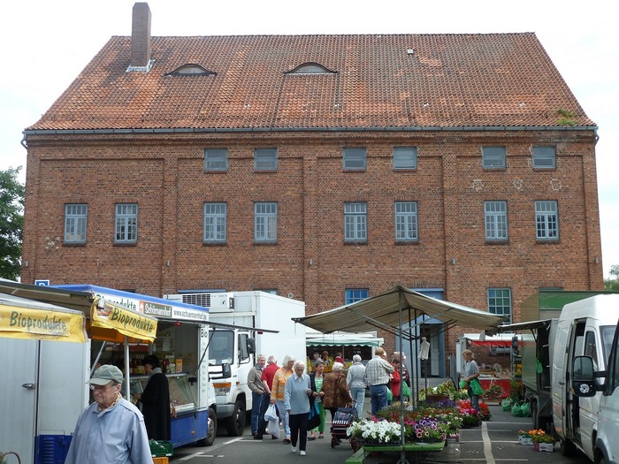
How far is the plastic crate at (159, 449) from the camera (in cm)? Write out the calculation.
Edge pixels: (149, 448), (173, 448)
Actual size ≈ 31.9 cm
Apparent size = 173 − 149 = 24 px
Focal length ≈ 790 px
Depth = focal length × actual size ÷ apparent size = 790 × 31.9 ÷ 24 = 1050.0 cm
